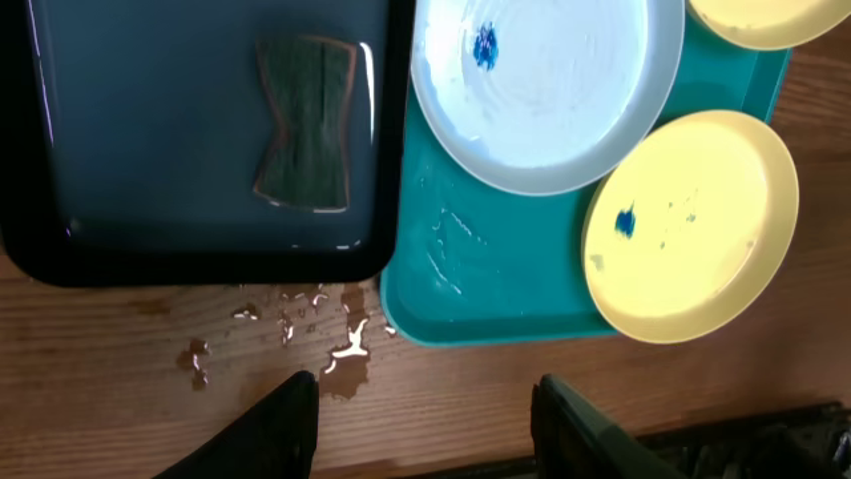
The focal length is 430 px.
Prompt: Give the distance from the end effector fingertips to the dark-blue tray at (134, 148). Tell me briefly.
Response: The distance from the fingertips to the dark-blue tray at (134, 148) is 0.222 metres.

